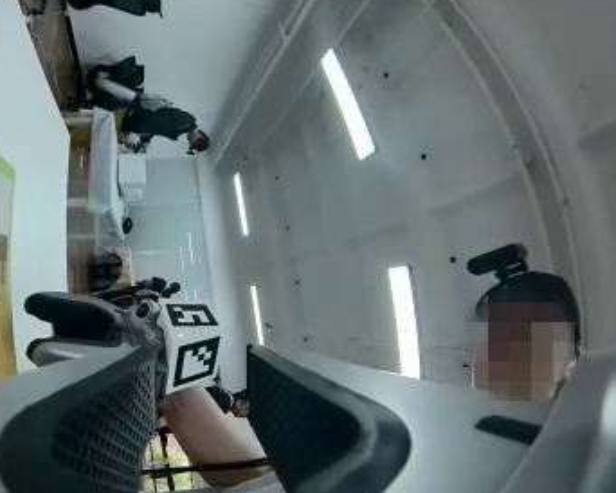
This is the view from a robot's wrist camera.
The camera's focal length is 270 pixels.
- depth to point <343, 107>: 2.47 meters
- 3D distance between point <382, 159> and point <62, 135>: 3.31 meters
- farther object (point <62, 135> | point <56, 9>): point <56, 9>
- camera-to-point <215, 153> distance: 5.49 meters
